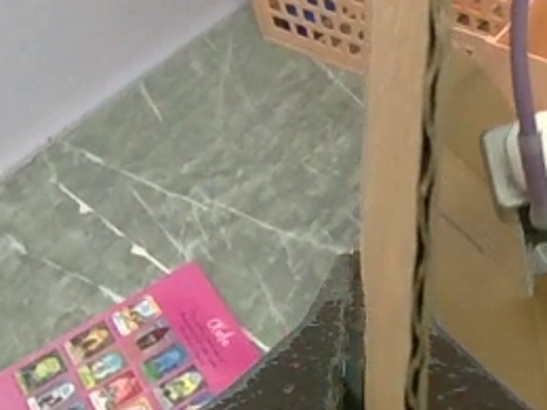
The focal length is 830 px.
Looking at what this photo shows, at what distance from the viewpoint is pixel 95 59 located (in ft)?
2.538

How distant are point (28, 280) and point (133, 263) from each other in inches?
3.24

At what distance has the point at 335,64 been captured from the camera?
2.462 ft

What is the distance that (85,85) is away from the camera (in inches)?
30.58

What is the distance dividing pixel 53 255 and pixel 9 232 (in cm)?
5.2

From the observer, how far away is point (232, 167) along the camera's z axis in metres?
0.693

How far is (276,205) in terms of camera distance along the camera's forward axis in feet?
2.150

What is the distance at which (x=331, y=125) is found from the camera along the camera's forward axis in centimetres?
69.9

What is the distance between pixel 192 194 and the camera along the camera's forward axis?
682 mm

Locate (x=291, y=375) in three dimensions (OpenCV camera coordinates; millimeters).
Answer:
(2, 19, 94)

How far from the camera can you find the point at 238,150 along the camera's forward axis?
0.704 meters

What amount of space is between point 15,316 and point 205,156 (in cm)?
19.2

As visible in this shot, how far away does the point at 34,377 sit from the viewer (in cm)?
59.0

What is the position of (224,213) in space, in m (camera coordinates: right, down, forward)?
(-0.037, 0.006, 0.661)

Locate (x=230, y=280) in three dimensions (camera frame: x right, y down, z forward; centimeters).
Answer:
(-3.0, 5.5, 61.7)
